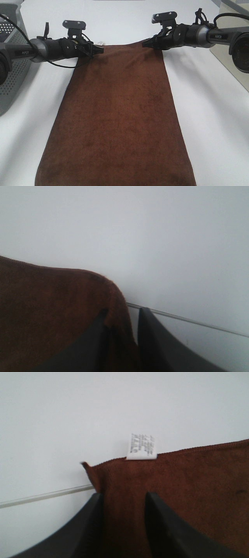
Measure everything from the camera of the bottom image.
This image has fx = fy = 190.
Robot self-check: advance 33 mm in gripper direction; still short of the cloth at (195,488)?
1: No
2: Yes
2: Yes
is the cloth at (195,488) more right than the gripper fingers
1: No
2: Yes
2: Yes
